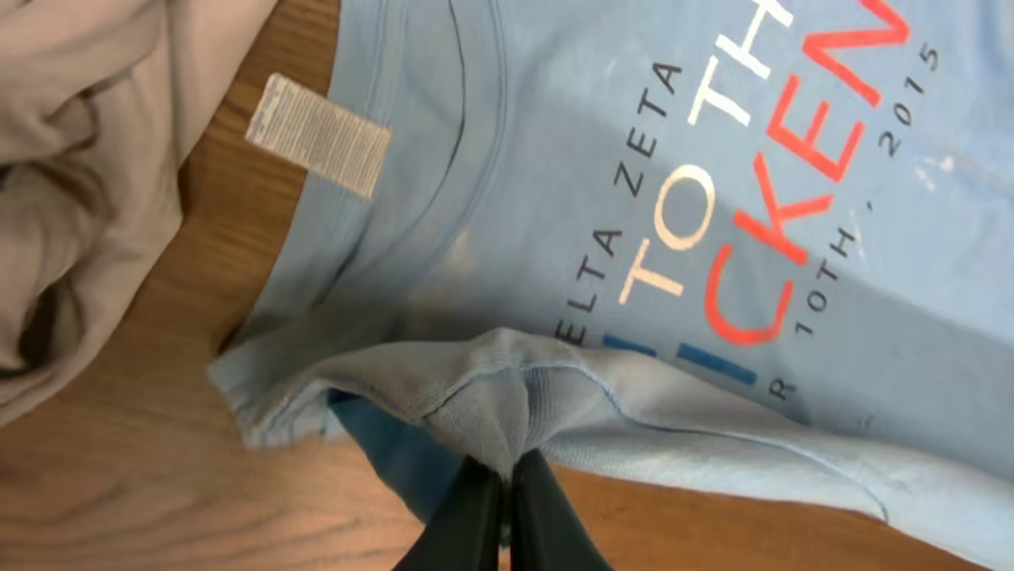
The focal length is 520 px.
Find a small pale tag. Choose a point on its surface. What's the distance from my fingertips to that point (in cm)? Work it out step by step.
Where the fingertips would meet: at (503, 469), depth ~ 9.5 cm
Small pale tag: at (304, 127), depth ~ 19.3 cm
Forward = object depth - fingertip depth = 19.3 - 9.5 = 9.8 cm
Right of the fingertips ~ -7.6 cm
Down from the fingertips ~ -9.4 cm
Distance = sqrt(forward**2 + right**2 + down**2) = sqrt(9.8**2 + (-7.6)**2 + (-9.4)**2) = 15.6 cm
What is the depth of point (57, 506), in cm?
19.7
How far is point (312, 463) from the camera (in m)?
0.222
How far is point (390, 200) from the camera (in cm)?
20.6
